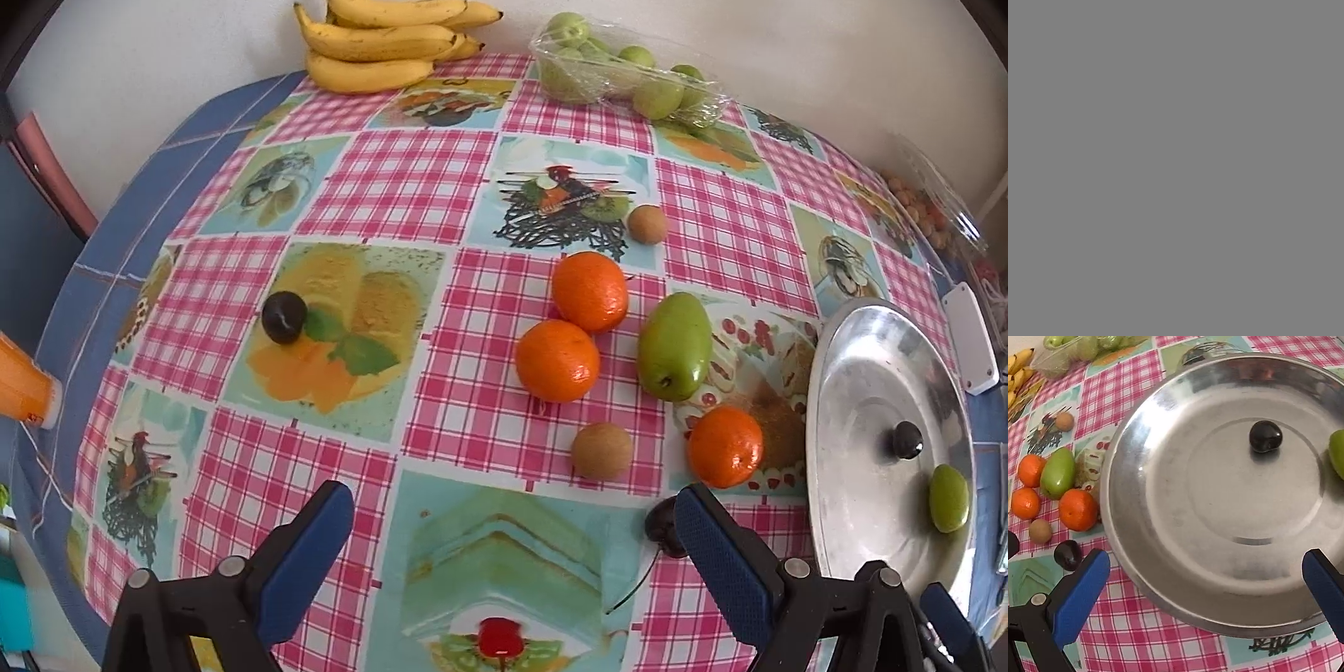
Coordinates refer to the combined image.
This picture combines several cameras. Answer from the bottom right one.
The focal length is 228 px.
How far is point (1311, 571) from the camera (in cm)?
9.4
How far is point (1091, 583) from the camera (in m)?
0.083
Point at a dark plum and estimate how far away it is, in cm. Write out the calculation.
Position in the image: (1264, 436)
Edge pixels: (1261, 420), (1269, 452)
Span in the image = √((1269 - 1261)² + (452 - 420)²) = 33 px
Physical span ≈ 2.6 cm
Depth = focal length · physical span / span in the image = 228 · 2.6 / 33 = 18.0 cm
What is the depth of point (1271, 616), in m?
0.112
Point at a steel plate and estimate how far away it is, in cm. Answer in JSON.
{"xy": [1168, 490], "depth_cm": 18.8}
